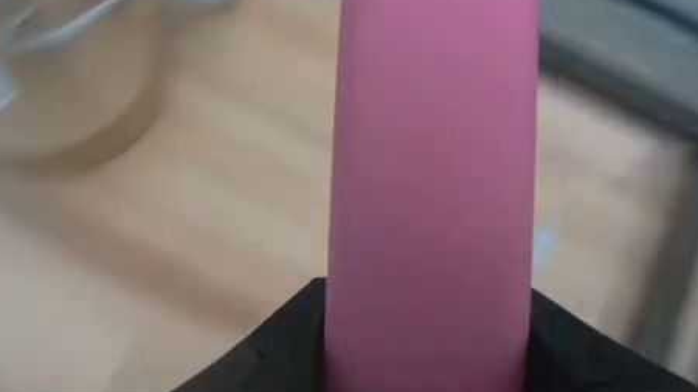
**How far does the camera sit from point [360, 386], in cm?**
Around 7.1 centimeters.

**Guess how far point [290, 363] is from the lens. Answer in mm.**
Depth: 67 millimeters.

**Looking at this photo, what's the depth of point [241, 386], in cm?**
Its depth is about 6.1 centimeters.

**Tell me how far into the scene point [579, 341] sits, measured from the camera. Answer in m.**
Roughly 0.073 meters from the viewpoint.

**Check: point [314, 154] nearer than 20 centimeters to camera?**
Nope

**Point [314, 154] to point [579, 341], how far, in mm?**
It comes to 287 millimeters.

